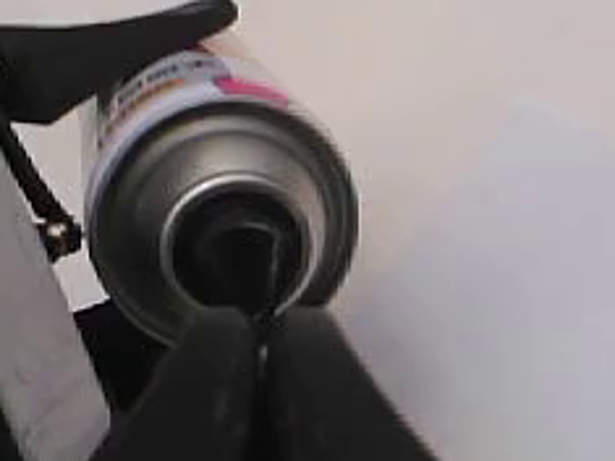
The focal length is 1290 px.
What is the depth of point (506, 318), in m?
0.42
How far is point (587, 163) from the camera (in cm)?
43.9
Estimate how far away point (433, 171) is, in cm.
49.1
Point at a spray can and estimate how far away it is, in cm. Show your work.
Pixel: (221, 200)
Endpoints: (86, 214), (338, 152)
Size in pixels = √((338 - 86)² + (214 - 152)²) = 260 px
Actual size ≈ 5.6 cm
Distance = focal length × actual size / size in pixels = 1290 × 5.6 / 260 = 27.8 cm
